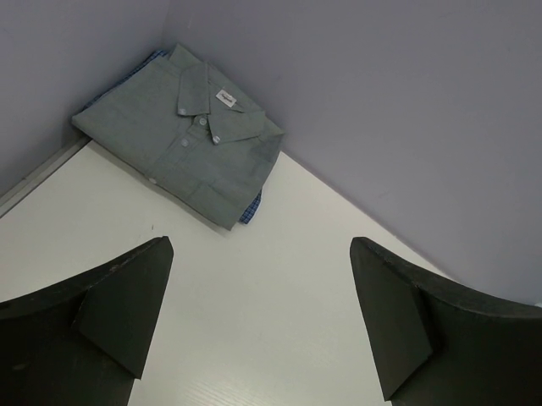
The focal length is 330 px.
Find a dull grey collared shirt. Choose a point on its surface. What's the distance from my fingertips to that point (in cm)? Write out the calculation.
Where the fingertips would meet: pixel (260, 243), depth: about 14.9 cm
Dull grey collared shirt: pixel (182, 135), depth: about 52.1 cm
Forward = object depth - fingertip depth = 52.1 - 14.9 = 37.2 cm
Right of the fingertips: about -13.7 cm
Down from the fingertips: about -13.0 cm
Distance = sqrt(forward^2 + right^2 + down^2) = sqrt(37.2^2 + (-13.7)^2 + (-13.0)^2) = 41.7 cm
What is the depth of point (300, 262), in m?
0.586
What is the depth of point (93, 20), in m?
0.388
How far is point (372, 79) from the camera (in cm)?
51.2
